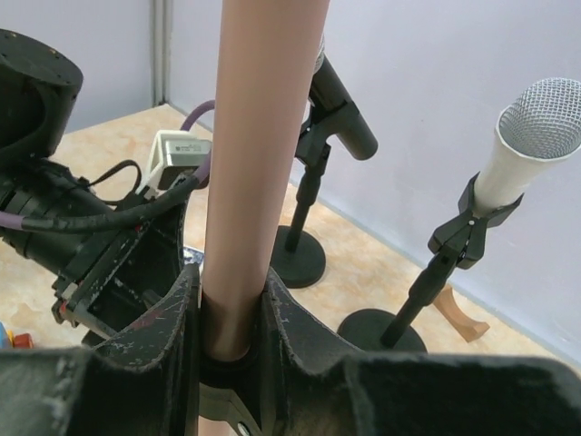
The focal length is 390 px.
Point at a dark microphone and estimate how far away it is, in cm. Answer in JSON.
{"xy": [328, 94], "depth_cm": 37.8}
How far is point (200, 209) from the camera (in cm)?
61.9
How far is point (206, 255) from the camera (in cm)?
10.7
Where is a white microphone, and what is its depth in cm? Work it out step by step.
Position in the image: (545, 123)
Edges: (502, 114), (546, 168)
Size in the image = sqrt((546 - 502)^2 + (168 - 114)^2) = 70 px
Real size ≈ 4.4 cm
Depth = focal length * real size / size in the image = 390 * 4.4 / 70 = 24.5 cm
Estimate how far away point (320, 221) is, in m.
0.640
